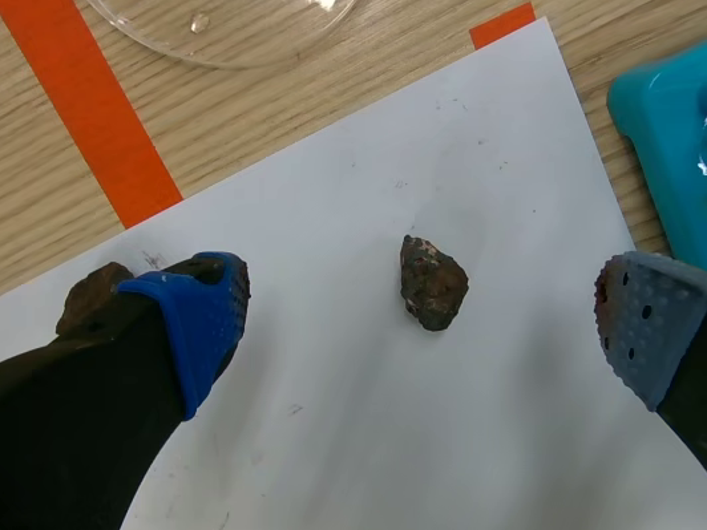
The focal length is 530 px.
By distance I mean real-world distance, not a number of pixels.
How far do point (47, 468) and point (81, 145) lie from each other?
0.371 ft

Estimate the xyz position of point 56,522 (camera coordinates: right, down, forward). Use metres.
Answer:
(-0.039, 0.034, 0.070)

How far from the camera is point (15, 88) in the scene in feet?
0.50

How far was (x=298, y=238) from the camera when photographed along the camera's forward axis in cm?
15.9

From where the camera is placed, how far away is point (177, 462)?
0.568 feet

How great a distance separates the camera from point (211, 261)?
0.11m

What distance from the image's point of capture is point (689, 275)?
0.09 m

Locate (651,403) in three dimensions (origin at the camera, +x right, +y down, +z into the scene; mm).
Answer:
(58, 27, 98)

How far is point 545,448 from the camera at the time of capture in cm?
17.1

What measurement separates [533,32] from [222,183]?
100 millimetres

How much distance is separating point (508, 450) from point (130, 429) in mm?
128

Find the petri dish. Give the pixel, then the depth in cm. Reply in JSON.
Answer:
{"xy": [254, 9], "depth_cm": 14.8}

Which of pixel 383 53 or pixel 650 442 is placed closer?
pixel 383 53

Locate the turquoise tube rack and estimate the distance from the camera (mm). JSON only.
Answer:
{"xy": [663, 117], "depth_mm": 139}

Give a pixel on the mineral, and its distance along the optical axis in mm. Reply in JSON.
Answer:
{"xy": [431, 283], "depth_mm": 143}

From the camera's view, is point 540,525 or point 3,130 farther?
point 540,525

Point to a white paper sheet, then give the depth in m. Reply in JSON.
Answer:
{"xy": [386, 474], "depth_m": 0.173}

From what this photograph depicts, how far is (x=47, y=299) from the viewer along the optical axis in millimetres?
163

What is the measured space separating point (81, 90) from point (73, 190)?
0.094 feet

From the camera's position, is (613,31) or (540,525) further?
(540,525)

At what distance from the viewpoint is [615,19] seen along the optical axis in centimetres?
14.7
